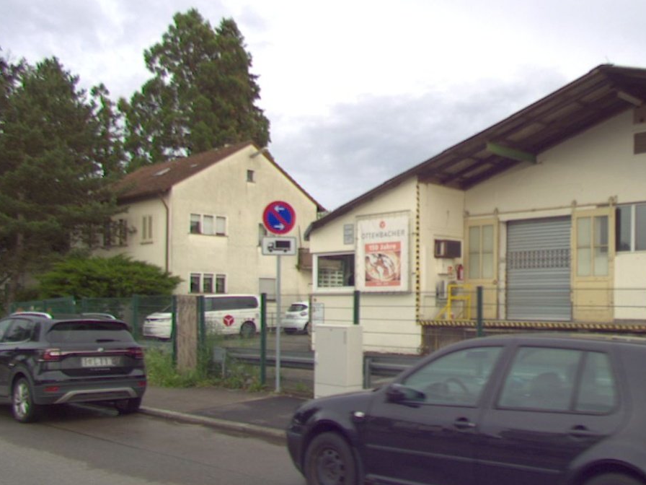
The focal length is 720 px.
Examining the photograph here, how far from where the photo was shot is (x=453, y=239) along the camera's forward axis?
21.2 meters

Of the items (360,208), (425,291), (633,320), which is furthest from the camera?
(360,208)

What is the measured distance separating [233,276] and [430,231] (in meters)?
17.9

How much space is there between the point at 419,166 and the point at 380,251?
283cm

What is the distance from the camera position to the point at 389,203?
21.1 meters

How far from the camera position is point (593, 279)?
710 inches

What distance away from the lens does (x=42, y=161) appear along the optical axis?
121ft

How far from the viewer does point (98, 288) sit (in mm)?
31086

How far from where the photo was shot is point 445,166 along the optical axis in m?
19.5

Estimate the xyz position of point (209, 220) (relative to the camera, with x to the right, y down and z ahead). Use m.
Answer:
(-5.31, -0.96, 36.25)

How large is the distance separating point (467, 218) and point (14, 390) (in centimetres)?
1372

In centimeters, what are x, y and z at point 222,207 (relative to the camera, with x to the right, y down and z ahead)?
(-473, -161, 3664)

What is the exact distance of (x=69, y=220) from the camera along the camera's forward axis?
3480cm

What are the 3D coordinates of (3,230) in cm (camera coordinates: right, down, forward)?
(-1370, -41, 3414)

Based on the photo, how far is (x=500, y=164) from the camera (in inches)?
804

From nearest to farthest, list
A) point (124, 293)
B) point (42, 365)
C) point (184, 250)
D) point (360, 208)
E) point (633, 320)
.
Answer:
point (42, 365)
point (633, 320)
point (360, 208)
point (124, 293)
point (184, 250)

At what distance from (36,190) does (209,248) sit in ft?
25.2

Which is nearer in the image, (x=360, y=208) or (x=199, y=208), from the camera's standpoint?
(x=360, y=208)

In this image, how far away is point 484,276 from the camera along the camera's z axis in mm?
20864

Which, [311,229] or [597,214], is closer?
[597,214]

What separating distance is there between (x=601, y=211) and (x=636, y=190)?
107cm

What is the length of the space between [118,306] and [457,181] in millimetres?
16555

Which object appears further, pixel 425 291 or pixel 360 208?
pixel 360 208
